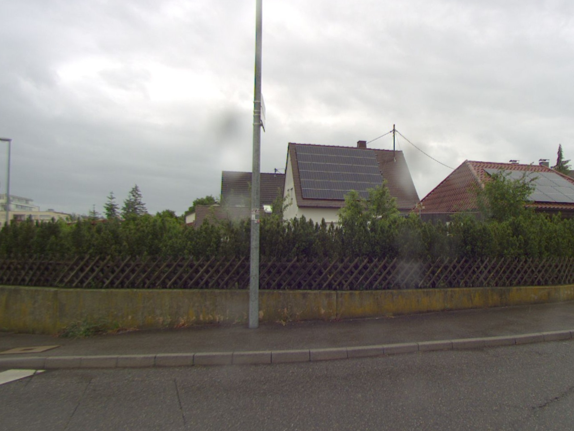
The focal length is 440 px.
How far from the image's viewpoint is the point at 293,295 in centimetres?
786

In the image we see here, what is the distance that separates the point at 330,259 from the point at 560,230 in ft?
17.6

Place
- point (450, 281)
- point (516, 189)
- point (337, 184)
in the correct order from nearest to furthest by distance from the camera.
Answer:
1. point (450, 281)
2. point (516, 189)
3. point (337, 184)

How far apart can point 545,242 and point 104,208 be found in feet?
126

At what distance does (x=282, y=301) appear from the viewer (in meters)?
7.86

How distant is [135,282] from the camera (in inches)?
334

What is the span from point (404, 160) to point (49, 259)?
97.8 feet

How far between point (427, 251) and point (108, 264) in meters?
5.99

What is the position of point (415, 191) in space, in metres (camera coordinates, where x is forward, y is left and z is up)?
(32.54, -9.64, 1.74)

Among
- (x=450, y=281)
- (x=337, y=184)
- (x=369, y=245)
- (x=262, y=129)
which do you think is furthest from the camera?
(x=337, y=184)

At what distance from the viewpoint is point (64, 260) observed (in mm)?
8844

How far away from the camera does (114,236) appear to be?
863 centimetres

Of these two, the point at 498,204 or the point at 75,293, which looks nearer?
the point at 75,293

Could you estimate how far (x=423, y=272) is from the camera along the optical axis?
26.9 feet

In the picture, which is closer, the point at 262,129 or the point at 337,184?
the point at 262,129

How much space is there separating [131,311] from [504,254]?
7445 mm

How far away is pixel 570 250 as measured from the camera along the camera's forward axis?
9.64 m

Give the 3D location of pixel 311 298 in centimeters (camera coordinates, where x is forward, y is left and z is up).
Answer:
(784, -44, -141)

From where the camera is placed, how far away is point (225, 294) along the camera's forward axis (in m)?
8.01

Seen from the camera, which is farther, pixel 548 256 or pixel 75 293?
pixel 548 256

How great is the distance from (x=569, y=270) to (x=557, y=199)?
405 inches

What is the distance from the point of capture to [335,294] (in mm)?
7770

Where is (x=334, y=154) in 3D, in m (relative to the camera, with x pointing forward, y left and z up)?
(33.71, -3.66, 4.42)
